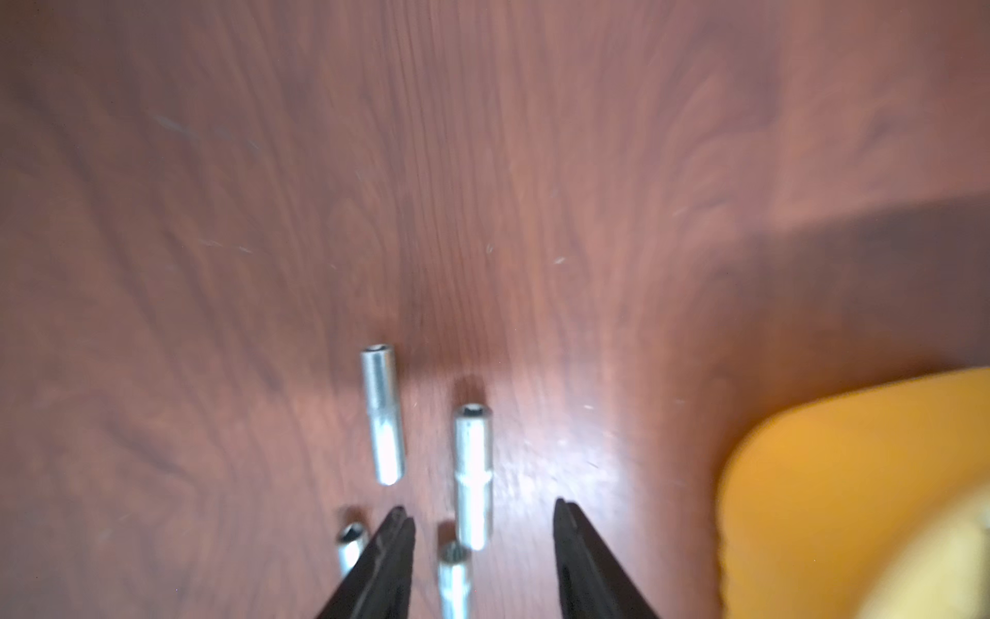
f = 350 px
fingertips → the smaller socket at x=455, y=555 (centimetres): 6.2
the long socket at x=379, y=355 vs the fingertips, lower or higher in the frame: higher
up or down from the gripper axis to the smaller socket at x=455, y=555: down
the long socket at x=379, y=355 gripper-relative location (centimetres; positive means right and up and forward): -3.9, 2.1, 4.0
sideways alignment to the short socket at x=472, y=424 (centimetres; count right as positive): -0.6
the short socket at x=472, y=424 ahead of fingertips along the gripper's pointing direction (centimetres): 3.2
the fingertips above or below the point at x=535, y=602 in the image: above
